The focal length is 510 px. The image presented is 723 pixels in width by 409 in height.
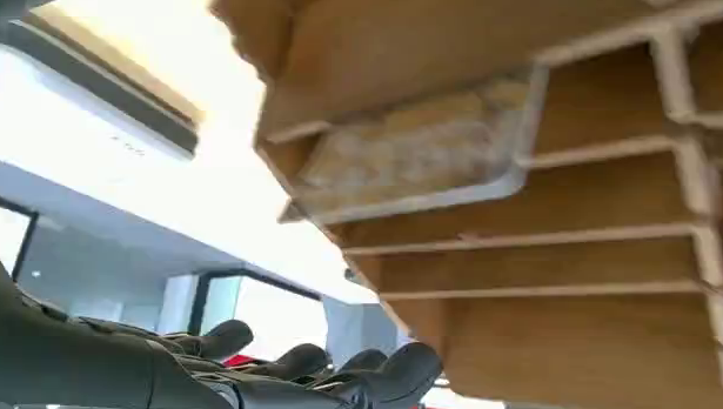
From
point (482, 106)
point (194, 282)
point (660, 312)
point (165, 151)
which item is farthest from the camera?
point (194, 282)

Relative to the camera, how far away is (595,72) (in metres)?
0.126

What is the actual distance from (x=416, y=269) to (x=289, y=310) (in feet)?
12.576

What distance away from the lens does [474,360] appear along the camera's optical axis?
0.209 m

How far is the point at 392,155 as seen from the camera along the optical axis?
10.8 cm

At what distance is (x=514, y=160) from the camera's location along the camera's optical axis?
8.7 centimetres

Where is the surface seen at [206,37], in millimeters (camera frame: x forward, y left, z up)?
(233, 72, 78)

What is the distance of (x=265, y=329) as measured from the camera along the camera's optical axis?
145.54 inches

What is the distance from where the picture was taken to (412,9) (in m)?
0.132

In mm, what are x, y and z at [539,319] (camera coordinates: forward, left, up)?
(202, -68, -45)

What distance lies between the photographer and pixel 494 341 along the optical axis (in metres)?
0.207

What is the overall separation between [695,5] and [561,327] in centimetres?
13.4

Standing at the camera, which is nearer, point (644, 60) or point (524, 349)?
point (644, 60)

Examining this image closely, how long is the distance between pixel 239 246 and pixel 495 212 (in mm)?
417

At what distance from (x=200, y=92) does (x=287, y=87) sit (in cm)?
14.3

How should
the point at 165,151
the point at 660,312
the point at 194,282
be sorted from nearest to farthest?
the point at 660,312, the point at 165,151, the point at 194,282

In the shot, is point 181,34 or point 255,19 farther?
point 181,34

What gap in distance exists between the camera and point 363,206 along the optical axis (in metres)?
0.099

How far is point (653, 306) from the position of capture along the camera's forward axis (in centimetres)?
18.4

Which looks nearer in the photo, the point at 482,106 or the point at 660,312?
the point at 482,106

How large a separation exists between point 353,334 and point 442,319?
139.3 cm

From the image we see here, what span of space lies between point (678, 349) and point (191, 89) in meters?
0.247

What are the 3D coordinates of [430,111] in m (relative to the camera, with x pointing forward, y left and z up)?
(0.114, -0.015, 0.020)
